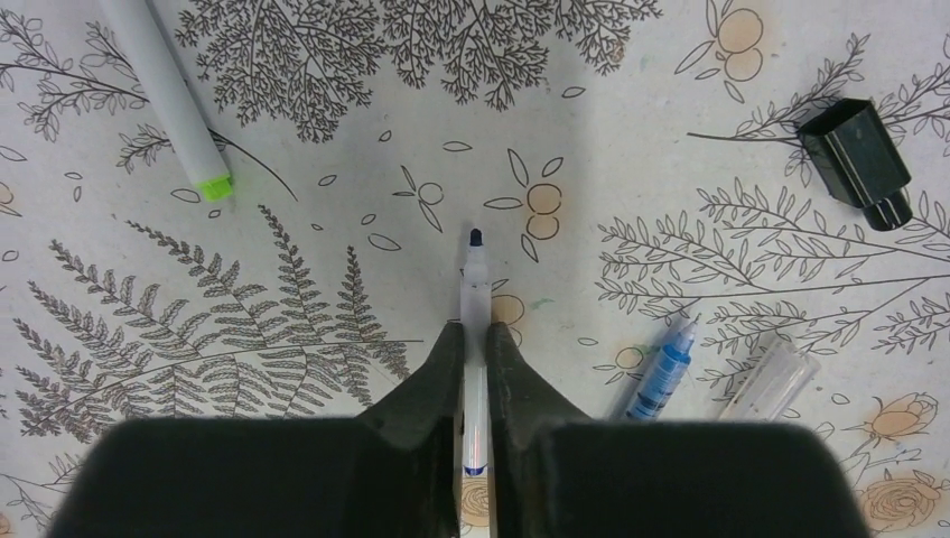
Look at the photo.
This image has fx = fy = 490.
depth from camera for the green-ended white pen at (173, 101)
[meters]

0.124 m.

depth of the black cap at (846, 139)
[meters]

0.112 m.

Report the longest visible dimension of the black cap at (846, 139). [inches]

1.4 in.

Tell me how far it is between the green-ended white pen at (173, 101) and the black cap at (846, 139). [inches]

6.5 in.

